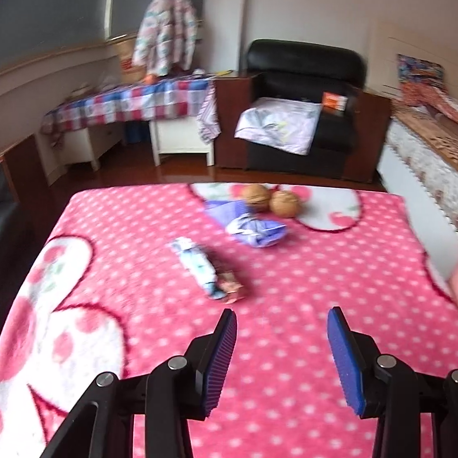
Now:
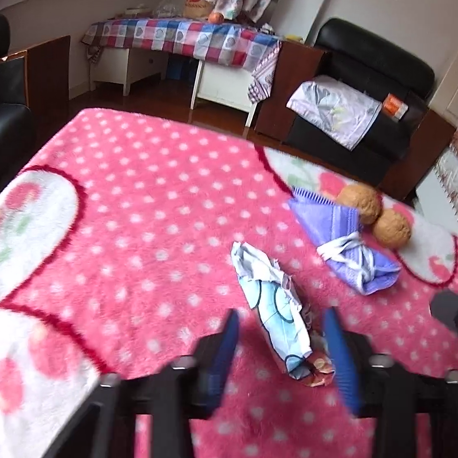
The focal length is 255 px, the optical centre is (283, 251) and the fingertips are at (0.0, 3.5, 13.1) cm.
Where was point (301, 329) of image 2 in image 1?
[206, 267]
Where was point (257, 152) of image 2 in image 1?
[188, 188]
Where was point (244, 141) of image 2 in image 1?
[180, 184]
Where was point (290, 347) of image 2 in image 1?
[205, 279]
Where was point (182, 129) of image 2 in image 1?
[141, 189]
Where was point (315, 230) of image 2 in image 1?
[222, 220]
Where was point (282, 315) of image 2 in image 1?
[198, 265]
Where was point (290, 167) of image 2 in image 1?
[210, 190]
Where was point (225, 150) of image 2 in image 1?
[168, 193]
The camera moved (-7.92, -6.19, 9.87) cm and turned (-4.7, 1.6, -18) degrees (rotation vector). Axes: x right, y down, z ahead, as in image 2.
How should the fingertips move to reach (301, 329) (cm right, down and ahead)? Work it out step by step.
Same point in image 1: (206, 267)
Lens distortion: small
Without the rotation = (206, 267) rotated by (4.7, -1.6, 18) degrees = (200, 220)
Parallax in y = 220 - 329 = -109 px
Pixels from centre = 220 - 251 = -31 px
Depth = (focal length * move down - pixels from centre * move ahead) / parallax = (255 * (-6.19) - (-31) * 9.87) / (-109) = (-1578.45 - (-305.97)) / (-109) = -1272.48 / (-109) = 11.7 cm
Right of the camera = (x - centre x) * depth / focal length = (301 - 283) * 11.7 / 255 = 0.8 cm
Down from the camera = (y - centre y) * depth / focal length = (329 - 251) * 11.7 / 255 = 3.6 cm
From the fingertips = (right, down, depth) - fingertips = (0.8, 3.6, 11.7) - (0.0, 3.5, 13.1) = (0.8, 0.1, -1.4) cm
Is that point where the fingertips would close? yes
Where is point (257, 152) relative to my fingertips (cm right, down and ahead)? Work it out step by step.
Same point in image 1: (188, 188)
Lens distortion: too large to triangulate
Depth by eye ~ 21.3 cm
Right of the camera ~ -2.3 cm
Down from the camera ~ -8.7 cm
From the fingertips = (right, down, depth) - fingertips = (-2.3, -8.7, 21.3) - (0.0, 3.5, 13.1) = (-2.3, -12.2, 8.2) cm
Is that point where the fingertips would close? no
